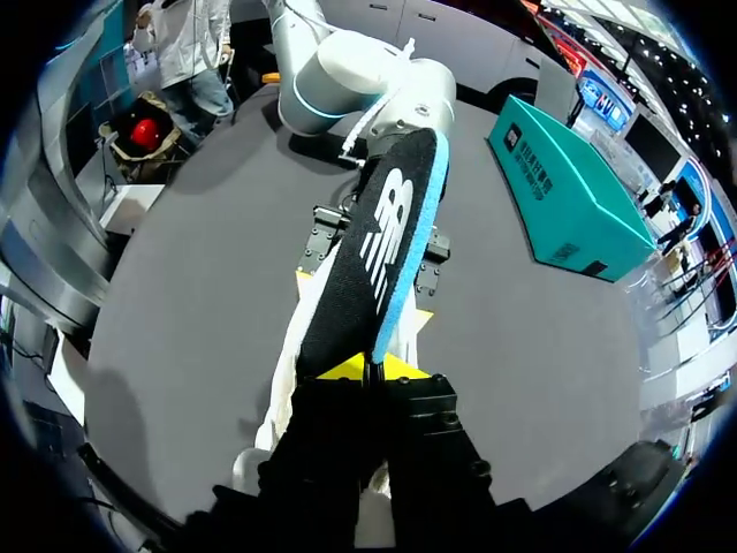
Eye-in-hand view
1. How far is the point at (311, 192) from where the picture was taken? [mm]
314 millimetres.
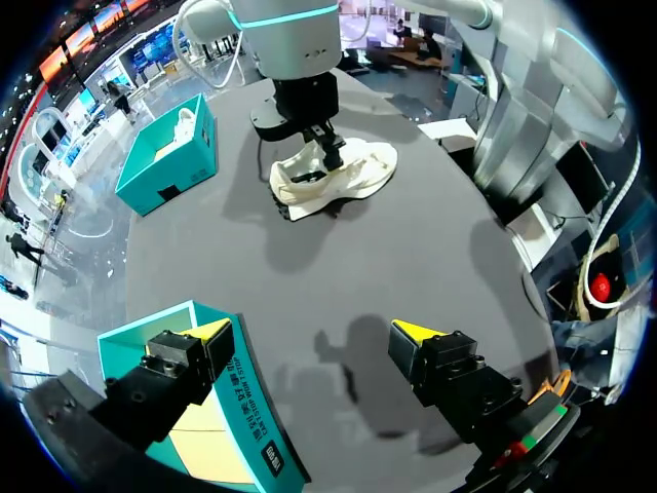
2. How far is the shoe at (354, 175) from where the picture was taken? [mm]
403 millimetres.
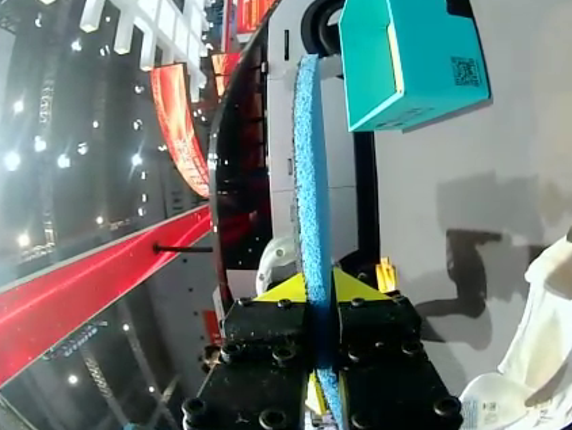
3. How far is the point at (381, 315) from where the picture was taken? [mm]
84 millimetres.
